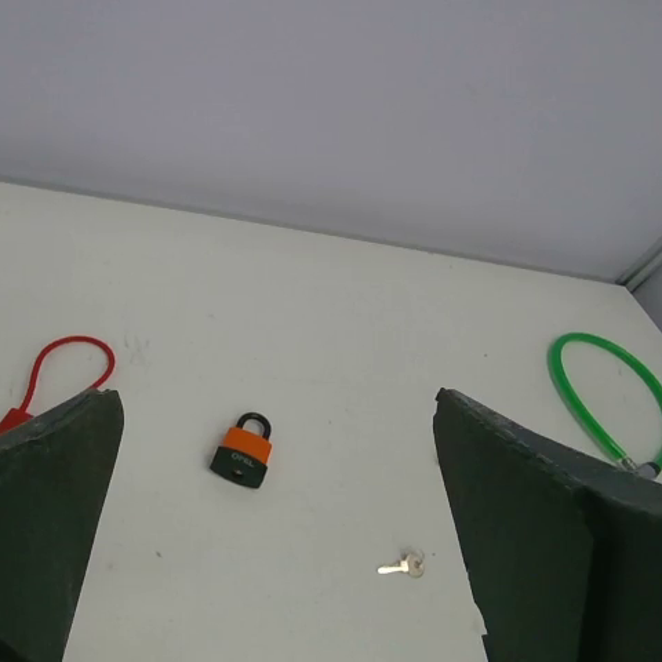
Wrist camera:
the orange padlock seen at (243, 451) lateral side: left
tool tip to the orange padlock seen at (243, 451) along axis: 13 cm
